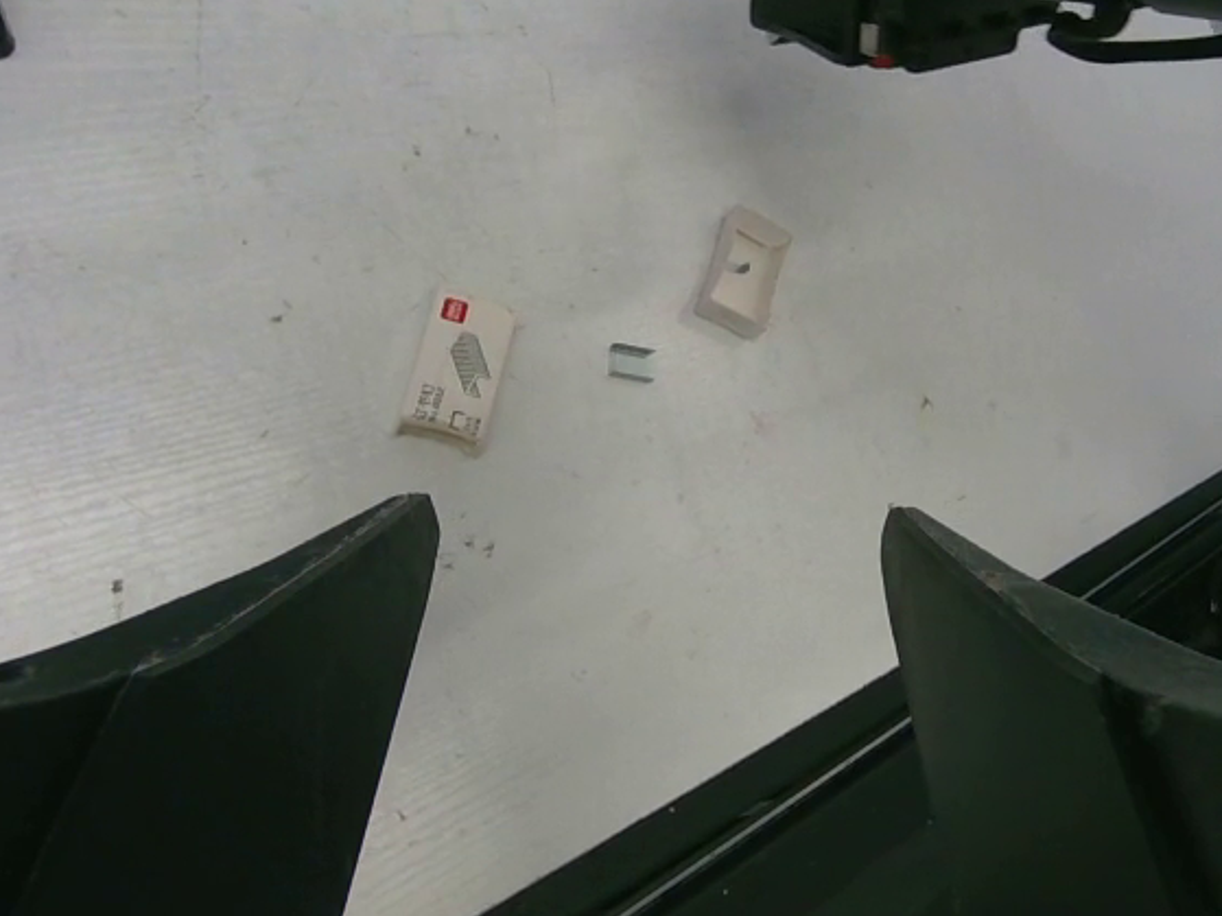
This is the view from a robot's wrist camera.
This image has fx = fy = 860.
Question: Could a parallel gripper set to 0.6 inches close around the small white box seen at x=466, y=337?
Answer: No.

Question: How long is the small white box seen at x=466, y=337 in reality?
Answer: 2.0 inches.

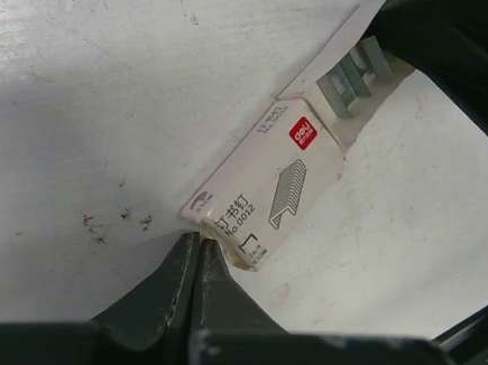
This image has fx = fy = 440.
Question: How long is the small white staple box in reality?
Answer: 2.1 inches.

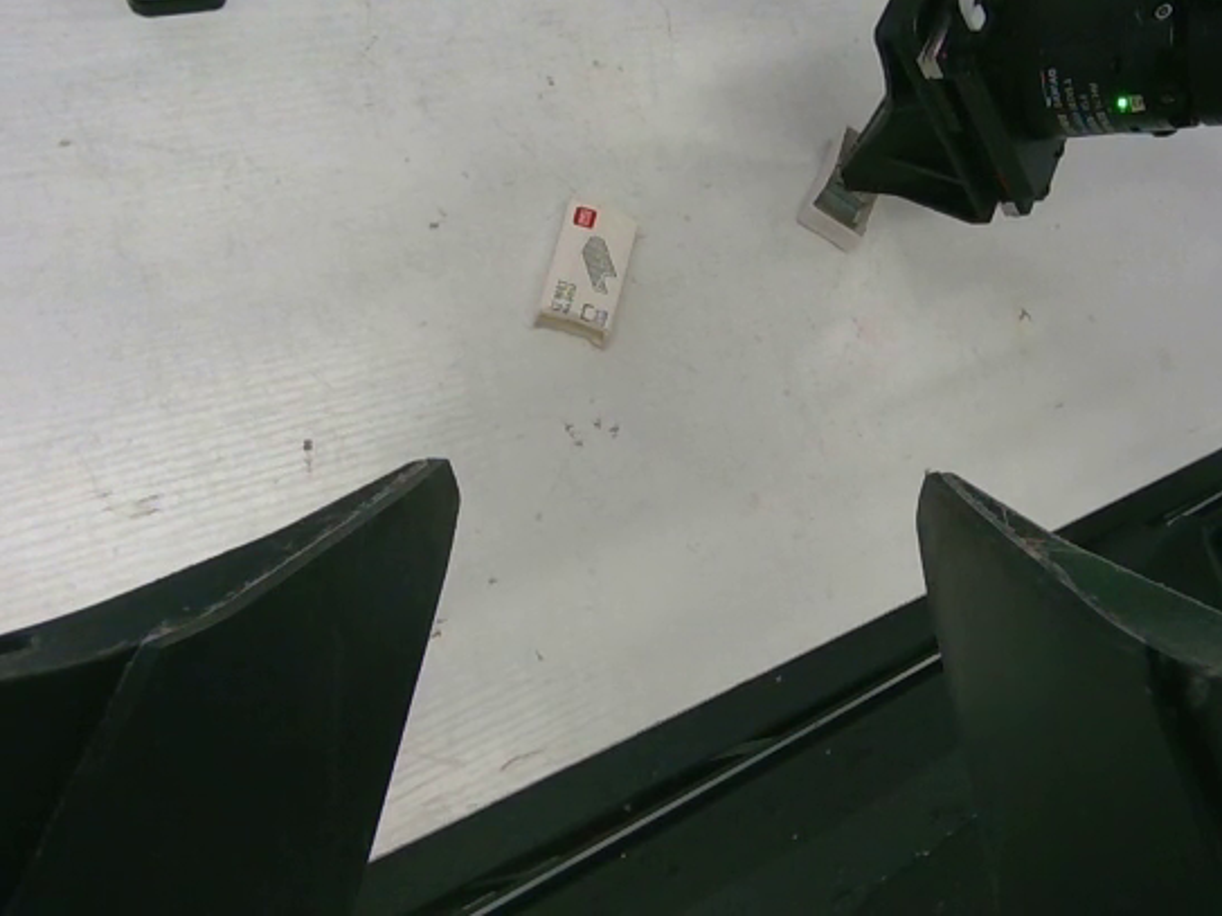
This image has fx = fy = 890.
Question: How long is the small labelled staple box in reality?
Answer: 2.1 inches.

